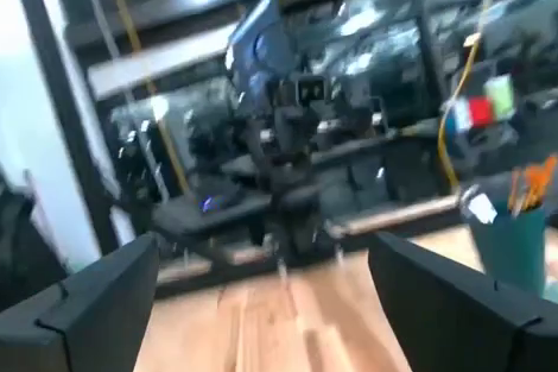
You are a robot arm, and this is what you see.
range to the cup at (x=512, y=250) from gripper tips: 0.43 m
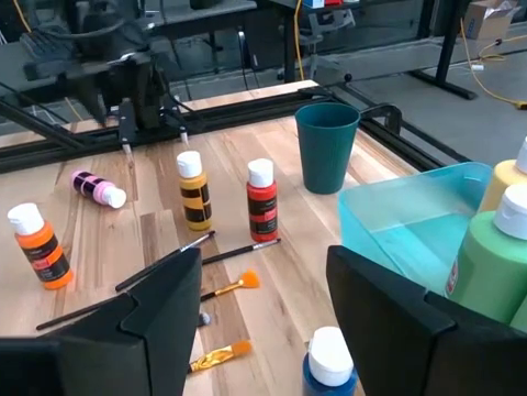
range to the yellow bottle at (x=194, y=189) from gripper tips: 0.32 m
